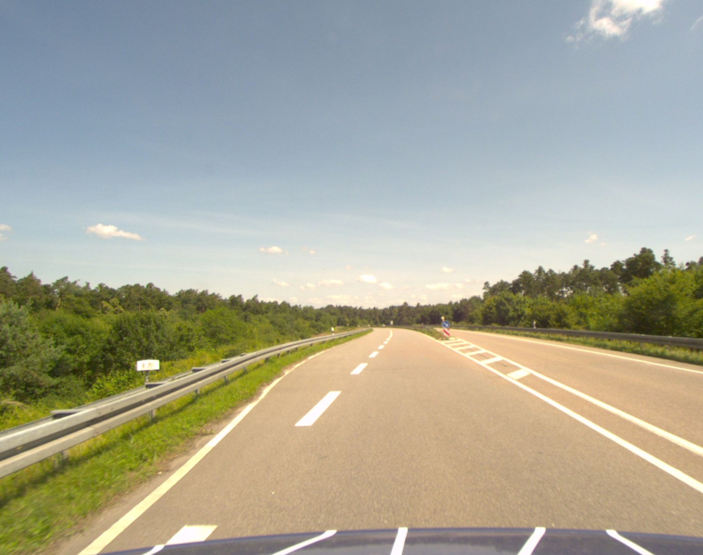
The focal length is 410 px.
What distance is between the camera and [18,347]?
26457 millimetres

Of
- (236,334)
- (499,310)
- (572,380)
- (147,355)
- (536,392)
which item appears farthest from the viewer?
(236,334)

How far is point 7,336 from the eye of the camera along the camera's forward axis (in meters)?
25.6

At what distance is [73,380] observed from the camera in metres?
39.0

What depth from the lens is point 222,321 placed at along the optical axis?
78179 millimetres

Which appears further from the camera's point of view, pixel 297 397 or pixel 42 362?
pixel 42 362

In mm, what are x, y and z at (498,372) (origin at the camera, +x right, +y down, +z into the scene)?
(4538, 2913, 11754)

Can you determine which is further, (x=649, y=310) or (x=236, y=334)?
(x=236, y=334)

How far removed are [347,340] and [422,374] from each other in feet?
74.3

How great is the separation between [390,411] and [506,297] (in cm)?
5044

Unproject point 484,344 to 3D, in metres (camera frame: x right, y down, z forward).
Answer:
(8.69, 4.30, 25.00)

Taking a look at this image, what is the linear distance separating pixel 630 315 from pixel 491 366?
14116 mm

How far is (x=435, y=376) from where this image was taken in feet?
39.0

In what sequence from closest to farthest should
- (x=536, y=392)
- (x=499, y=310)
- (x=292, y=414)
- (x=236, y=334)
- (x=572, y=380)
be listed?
(x=292, y=414) → (x=536, y=392) → (x=572, y=380) → (x=499, y=310) → (x=236, y=334)

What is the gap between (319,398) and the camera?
904 centimetres

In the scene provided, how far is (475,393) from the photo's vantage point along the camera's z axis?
871 centimetres

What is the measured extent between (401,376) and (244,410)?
5.54 meters

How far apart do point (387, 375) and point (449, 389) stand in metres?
3.12

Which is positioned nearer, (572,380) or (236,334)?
(572,380)

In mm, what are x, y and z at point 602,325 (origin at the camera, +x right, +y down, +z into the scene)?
(16427, 3044, 24400)

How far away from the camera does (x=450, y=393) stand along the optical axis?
352 inches

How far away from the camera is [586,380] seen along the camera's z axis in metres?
9.63

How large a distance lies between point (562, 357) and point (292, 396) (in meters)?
11.5
